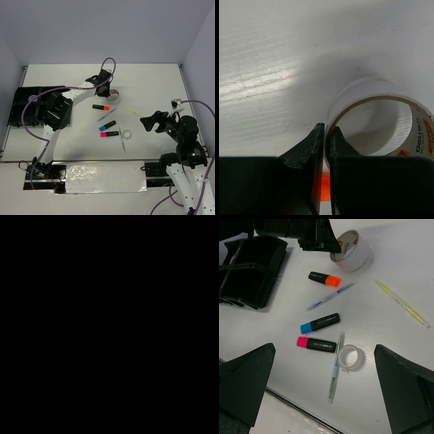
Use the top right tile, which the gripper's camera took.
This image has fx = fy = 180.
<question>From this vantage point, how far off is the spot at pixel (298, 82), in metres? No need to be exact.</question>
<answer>Somewhere near 0.16m.</answer>
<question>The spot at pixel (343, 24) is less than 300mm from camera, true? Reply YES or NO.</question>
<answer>YES</answer>
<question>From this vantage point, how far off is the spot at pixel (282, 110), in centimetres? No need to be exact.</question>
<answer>Its depth is about 17cm.</answer>
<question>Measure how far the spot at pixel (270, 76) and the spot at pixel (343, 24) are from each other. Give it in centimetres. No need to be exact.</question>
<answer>Just about 8cm.</answer>
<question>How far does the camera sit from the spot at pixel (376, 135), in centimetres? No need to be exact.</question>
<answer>It's about 18cm away.</answer>
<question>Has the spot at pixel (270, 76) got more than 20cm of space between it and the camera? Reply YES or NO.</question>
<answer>NO</answer>
